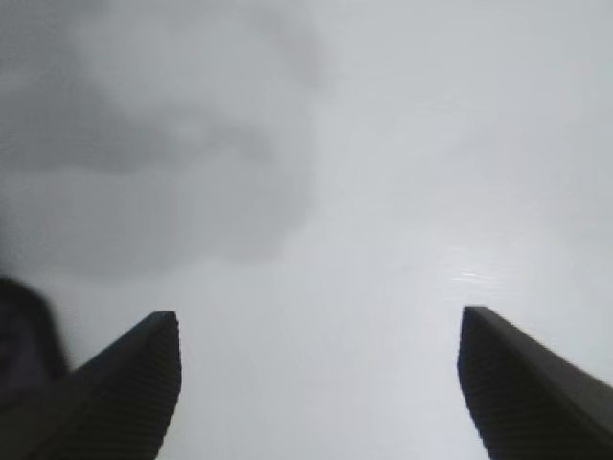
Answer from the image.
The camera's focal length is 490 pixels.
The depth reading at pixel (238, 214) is 0.249 meters.
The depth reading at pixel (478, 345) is 0.109 meters.
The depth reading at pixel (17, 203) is 0.237 meters.
